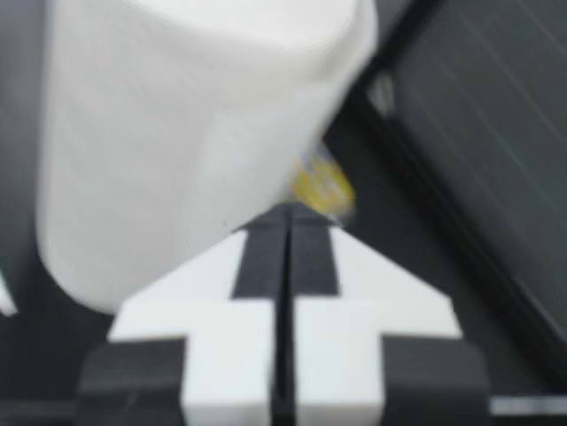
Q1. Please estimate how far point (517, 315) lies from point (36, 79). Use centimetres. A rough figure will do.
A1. I'd say 50 cm.

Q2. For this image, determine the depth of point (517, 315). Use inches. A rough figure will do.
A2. It's about 22 in away.

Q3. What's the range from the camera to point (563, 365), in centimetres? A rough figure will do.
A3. I'd say 54 cm.

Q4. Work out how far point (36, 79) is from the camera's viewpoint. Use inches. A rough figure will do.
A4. Roughly 19 in.

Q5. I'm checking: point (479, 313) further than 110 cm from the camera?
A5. no

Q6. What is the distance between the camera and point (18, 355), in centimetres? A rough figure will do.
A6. It's roughly 37 cm from the lens.

